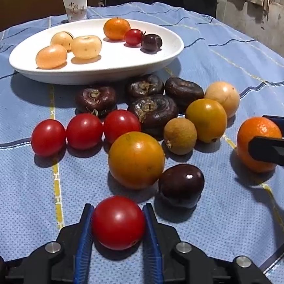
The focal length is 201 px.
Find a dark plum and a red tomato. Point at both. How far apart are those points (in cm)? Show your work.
Dark plum: pixel (181, 182), depth ≈ 11.3 cm
Red tomato: pixel (117, 222), depth ≈ 10.0 cm
Offset in the image plane ≈ 4.2 cm
Depth offset = 11.3 - 10.0 = 1.3 cm
Straight-line distance = sqrt(offset in the image plane^2 + depth offset^2) = sqrt(4.2^2 + 1.3^2) = 4.4 cm
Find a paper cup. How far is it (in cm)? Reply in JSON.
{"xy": [75, 7], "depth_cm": 42.1}
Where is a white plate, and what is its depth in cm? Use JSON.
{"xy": [163, 59], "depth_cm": 19.4}
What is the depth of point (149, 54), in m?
0.268
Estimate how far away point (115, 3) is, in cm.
104.0
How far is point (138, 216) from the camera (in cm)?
10.5
